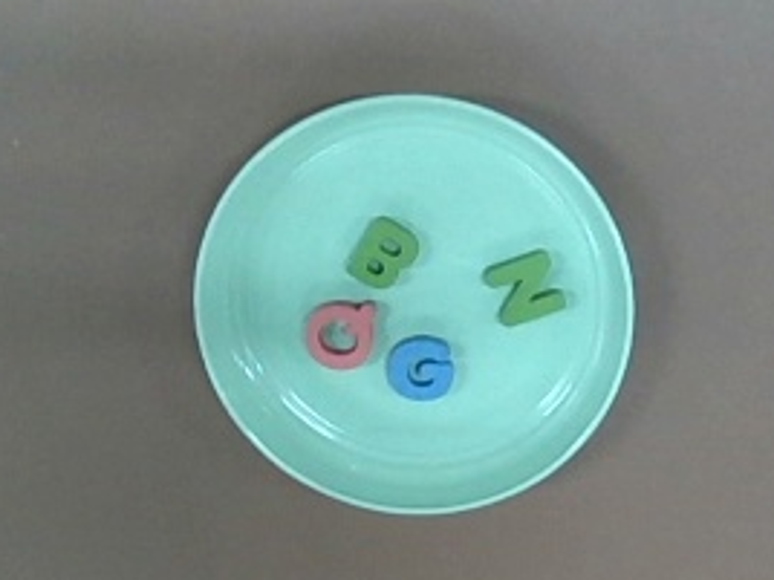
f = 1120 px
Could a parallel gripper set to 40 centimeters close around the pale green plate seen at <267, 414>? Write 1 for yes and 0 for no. 1
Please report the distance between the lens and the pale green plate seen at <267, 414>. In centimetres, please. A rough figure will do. 53
